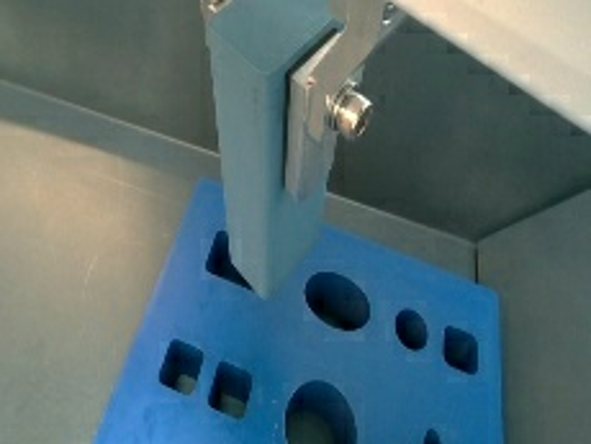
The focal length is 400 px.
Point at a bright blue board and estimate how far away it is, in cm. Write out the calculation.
Pixel: (422, 401)
Edge pixels: (127, 364), (499, 364)
Size in the image = 499 − 127 = 372 px
True size ≈ 24.1 cm
Distance = focal length × true size ÷ size in the image = 400 × 24.1 ÷ 372 = 25.9 cm
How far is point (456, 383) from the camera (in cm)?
25.5
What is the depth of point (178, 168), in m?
0.384
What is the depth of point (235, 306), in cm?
26.9
